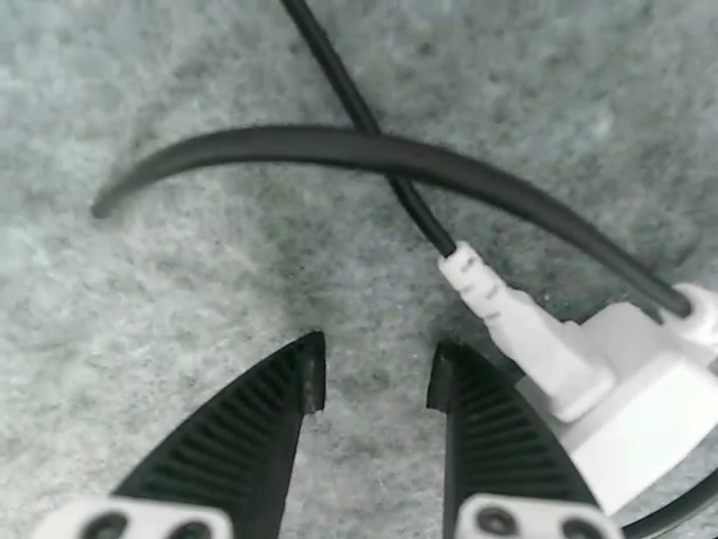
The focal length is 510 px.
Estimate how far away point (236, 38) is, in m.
0.09
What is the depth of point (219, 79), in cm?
9.5
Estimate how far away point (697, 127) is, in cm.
9.7
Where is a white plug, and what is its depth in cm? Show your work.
Position in the image: (562, 362)
Edges: (463, 243), (593, 404)
Span in the image = sqrt((593 - 463)^2 + (404 - 243)^2) = 207 px
Real span ≈ 4.0 cm
Depth = focal length * real span / span in the image = 510 * 4.0 / 207 = 9.9 cm
